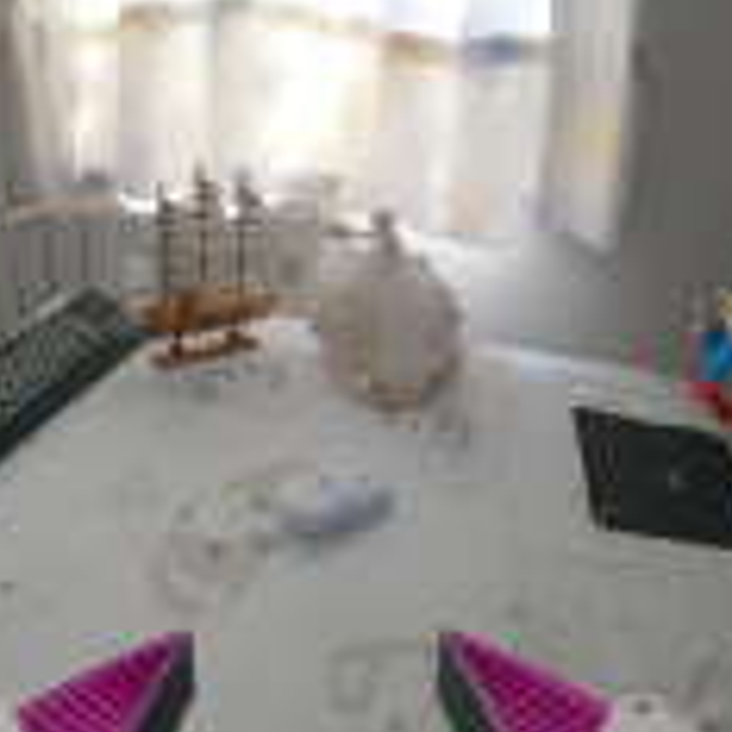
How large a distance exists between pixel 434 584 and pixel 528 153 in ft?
1.99

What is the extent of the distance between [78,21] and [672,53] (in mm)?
1024

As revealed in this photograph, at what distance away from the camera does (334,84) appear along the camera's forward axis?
0.81 metres

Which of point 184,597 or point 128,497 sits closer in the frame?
point 184,597

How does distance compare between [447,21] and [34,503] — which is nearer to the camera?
[34,503]

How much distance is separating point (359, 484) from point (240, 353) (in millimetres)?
277

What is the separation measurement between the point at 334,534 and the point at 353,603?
71 mm

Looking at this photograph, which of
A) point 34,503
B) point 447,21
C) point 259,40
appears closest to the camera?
point 34,503

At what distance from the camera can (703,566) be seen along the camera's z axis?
1.445ft

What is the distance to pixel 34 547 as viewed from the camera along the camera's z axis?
1.207 feet

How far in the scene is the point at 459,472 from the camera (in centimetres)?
52.7

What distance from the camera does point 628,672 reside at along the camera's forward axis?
1.120 ft

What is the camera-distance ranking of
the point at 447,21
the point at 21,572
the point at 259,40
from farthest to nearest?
the point at 259,40
the point at 447,21
the point at 21,572

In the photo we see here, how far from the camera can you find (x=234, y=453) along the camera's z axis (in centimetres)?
50.8

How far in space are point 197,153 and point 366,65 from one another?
1.012 feet

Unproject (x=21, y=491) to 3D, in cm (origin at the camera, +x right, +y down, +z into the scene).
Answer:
(-31.2, 10.7, 41.7)

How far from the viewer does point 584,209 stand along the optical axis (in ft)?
2.71

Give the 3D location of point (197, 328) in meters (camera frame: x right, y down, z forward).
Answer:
(-0.193, -0.046, 0.612)

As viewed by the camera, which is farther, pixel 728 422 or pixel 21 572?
pixel 728 422

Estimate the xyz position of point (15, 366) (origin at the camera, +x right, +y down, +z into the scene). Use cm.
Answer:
(-38.5, -1.0, 51.7)

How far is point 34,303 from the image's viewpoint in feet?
3.11

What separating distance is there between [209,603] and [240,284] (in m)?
0.39

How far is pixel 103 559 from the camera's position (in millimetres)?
375
